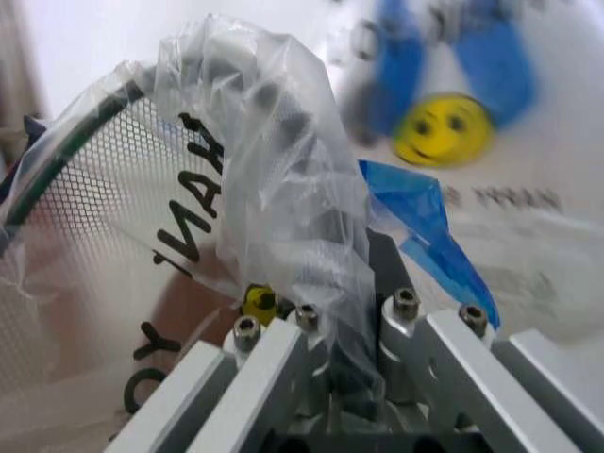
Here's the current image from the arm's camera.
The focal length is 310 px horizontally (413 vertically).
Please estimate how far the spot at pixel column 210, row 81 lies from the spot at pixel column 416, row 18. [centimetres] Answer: Roughly 28.5 cm in a straight line.
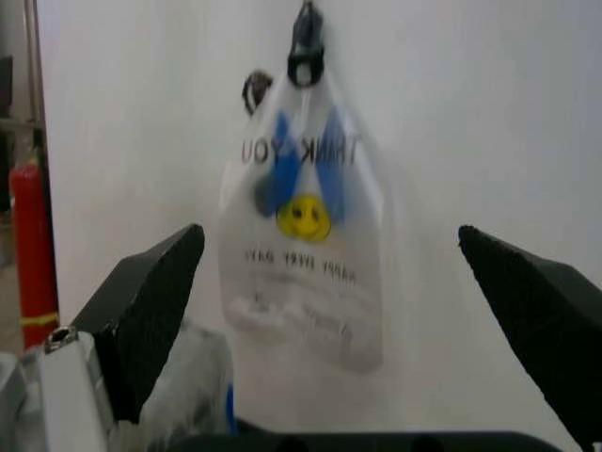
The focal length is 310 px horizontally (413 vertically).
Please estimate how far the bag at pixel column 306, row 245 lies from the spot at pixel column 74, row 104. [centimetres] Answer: Roughly 67.6 cm in a straight line.
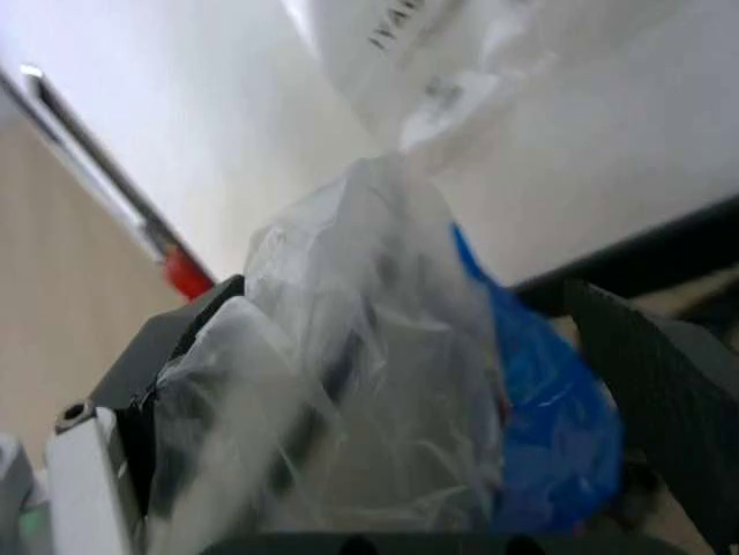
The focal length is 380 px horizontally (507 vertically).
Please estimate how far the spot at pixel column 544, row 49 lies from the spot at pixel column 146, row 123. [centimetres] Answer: Roughly 66.5 cm in a straight line.
